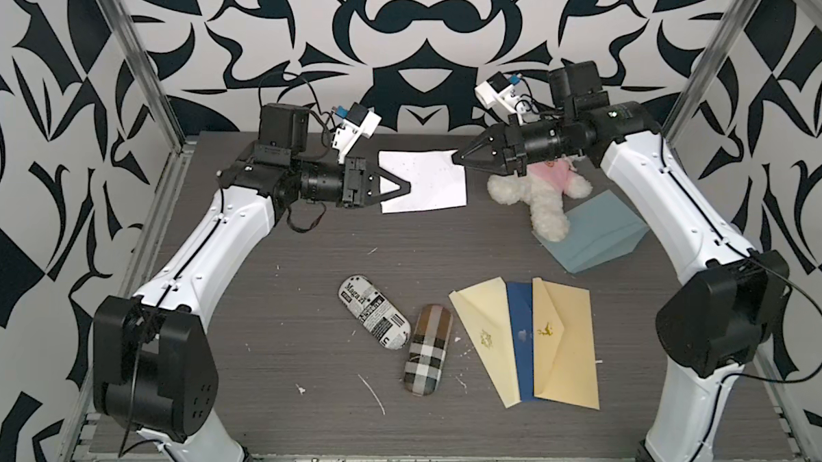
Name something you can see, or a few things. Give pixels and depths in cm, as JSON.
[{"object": "brown plaid glasses case", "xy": [425, 357], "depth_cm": 85.9}, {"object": "white black patterned glasses case", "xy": [366, 302], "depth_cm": 92.2}]
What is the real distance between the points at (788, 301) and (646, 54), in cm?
54.2
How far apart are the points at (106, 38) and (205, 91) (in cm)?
21.4
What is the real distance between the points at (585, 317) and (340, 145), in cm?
55.4
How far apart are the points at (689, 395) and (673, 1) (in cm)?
76.3
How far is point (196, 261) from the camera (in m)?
0.51
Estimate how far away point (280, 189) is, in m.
0.62
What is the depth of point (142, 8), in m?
1.00
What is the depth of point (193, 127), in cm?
123.3
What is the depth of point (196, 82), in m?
1.14
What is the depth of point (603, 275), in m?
1.00
